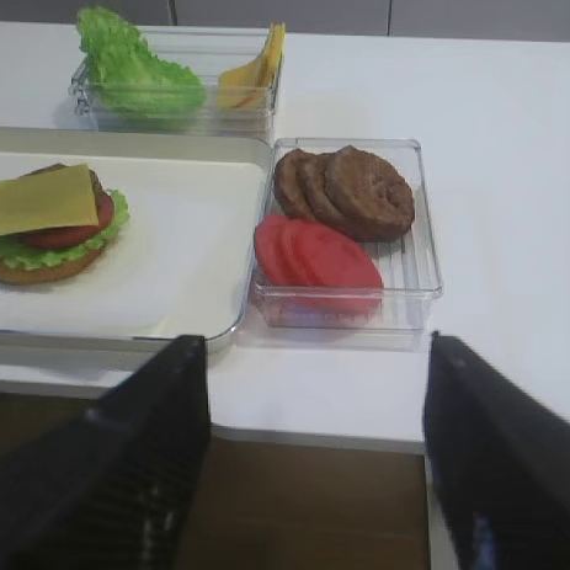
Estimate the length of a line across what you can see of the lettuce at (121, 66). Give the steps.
Real size: about 12.0 cm
Edges: (80, 35), (181, 113)
Size in pixels = sqrt((181 - 80)^2 + (113 - 35)^2) = 128 px
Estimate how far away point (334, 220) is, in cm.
49.0
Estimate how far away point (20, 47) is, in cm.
78.8
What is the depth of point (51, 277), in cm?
47.7
